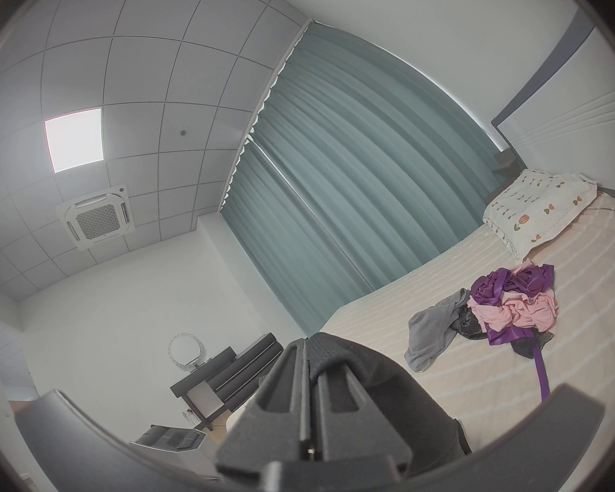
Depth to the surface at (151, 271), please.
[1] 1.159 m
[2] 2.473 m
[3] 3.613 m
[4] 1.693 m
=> 2
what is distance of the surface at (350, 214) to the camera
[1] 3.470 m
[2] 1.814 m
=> 2
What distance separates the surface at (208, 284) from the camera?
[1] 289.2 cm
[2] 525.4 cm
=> 1
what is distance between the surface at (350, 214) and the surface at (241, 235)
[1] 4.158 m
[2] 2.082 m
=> 2
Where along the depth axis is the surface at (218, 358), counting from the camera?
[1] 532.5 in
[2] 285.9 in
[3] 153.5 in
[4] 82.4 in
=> 4
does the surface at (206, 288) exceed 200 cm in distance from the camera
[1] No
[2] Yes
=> 2
